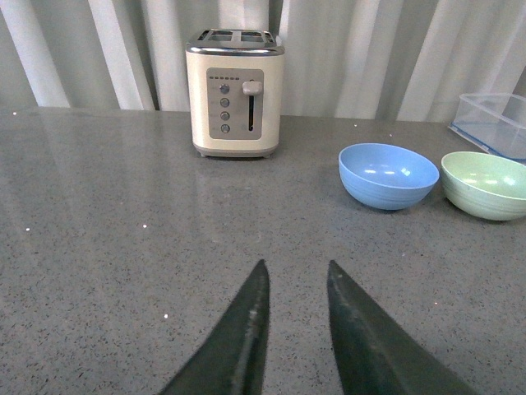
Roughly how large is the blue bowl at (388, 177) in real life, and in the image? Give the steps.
Physical size ≈ 13.2 cm
Opposite edges: (340, 176), (438, 176)
Size in the image = 438 − 340 = 98 px
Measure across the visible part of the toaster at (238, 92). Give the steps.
Physical size ≈ 14.4 cm
Opposite edges: (189, 92), (281, 92)
Size in the image = 281 − 189 = 92 px
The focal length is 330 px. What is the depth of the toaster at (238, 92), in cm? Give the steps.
Depth = focal length × physical size ÷ size in the image = 330 × 14.4 ÷ 92 = 51.7 cm
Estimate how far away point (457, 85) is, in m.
0.75
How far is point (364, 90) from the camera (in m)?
0.75
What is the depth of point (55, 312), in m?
0.30
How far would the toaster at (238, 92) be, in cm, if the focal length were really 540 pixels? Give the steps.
Depth = focal length × physical size ÷ size in the image = 540 × 14.4 ÷ 92 = 84.5 cm
